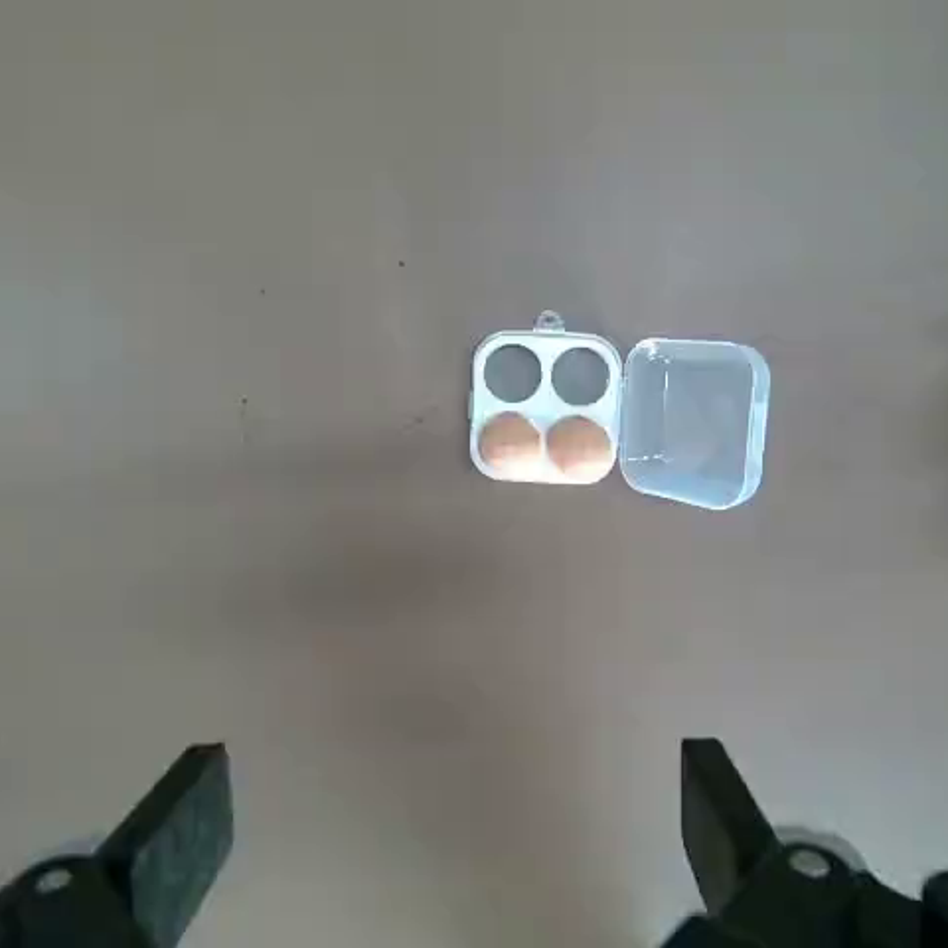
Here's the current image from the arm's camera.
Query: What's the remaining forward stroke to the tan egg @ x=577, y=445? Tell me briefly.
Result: The tan egg @ x=577, y=445: 371 mm.
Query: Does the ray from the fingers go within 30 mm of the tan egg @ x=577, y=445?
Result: no
